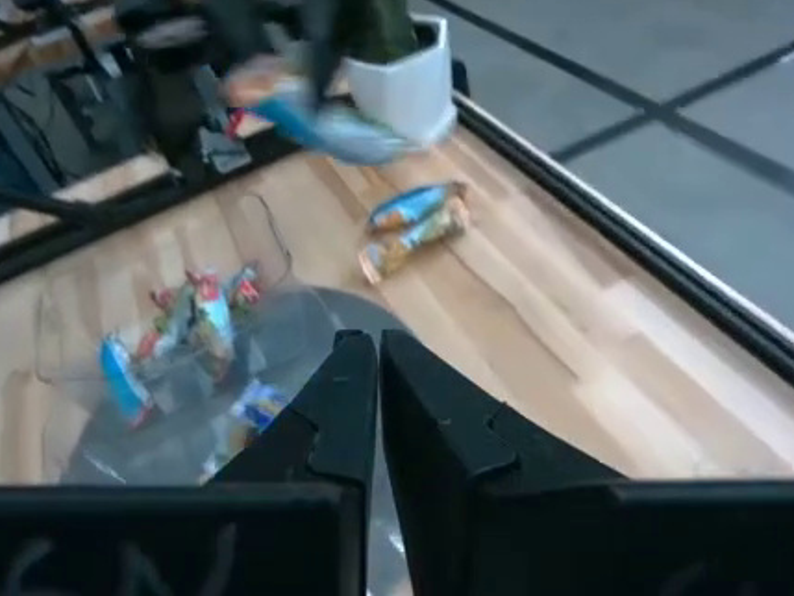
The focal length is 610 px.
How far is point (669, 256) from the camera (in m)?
0.569
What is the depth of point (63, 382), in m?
0.668
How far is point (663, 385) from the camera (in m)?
0.491
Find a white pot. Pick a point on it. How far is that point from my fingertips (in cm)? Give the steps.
Where the fingertips would meet: at (388, 360), depth ≈ 10.9 cm
White pot: at (400, 89), depth ≈ 73.8 cm
Forward = object depth - fingertip depth = 73.8 - 10.9 = 62.9 cm
Right of the fingertips ≈ 7.6 cm
Down from the fingertips ≈ -22.4 cm
Total distance = √(forward² + right² + down²) = √(62.9² + 7.6² + (-22.4)²) = 67.2 cm
